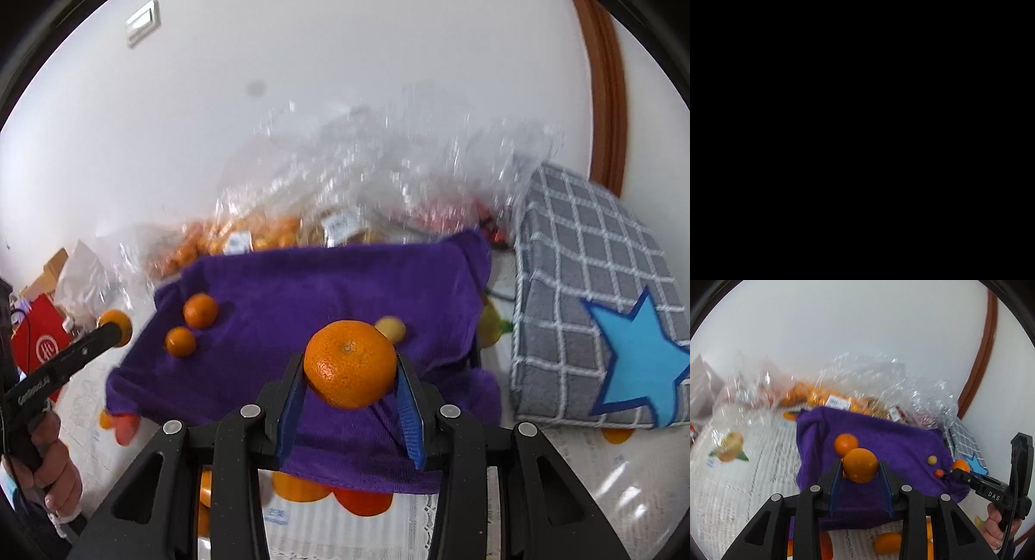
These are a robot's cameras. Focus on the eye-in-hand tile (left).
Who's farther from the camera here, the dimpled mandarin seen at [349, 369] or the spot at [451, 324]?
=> the spot at [451, 324]
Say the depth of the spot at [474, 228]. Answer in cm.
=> 23.4 centimeters
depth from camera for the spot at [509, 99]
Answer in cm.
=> 27.9 centimeters
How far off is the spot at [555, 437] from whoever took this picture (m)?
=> 0.121 meters
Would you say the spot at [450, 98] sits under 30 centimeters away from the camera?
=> yes
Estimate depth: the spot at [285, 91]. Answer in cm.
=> 31.3 centimeters
